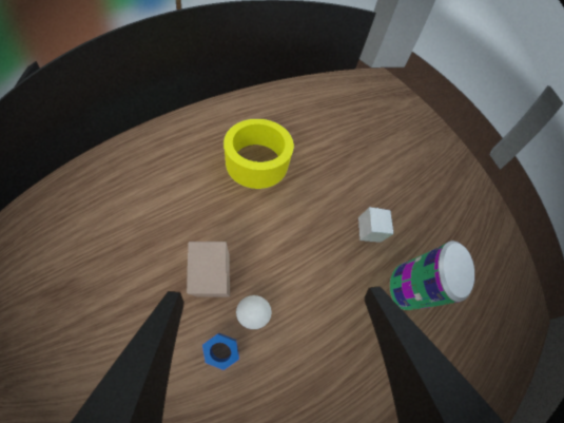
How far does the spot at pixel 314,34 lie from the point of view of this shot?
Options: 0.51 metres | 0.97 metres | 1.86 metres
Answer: 0.51 metres
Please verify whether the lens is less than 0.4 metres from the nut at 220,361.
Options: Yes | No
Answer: Yes
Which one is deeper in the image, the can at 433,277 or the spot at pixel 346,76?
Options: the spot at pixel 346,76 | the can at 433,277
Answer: the spot at pixel 346,76
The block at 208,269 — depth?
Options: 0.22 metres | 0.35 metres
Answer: 0.22 metres
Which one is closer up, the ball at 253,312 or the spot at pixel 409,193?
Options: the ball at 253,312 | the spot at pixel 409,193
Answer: the ball at 253,312
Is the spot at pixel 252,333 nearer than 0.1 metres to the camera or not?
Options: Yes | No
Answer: No
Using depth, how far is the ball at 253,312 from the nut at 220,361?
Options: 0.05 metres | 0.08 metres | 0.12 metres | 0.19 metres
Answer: 0.08 metres
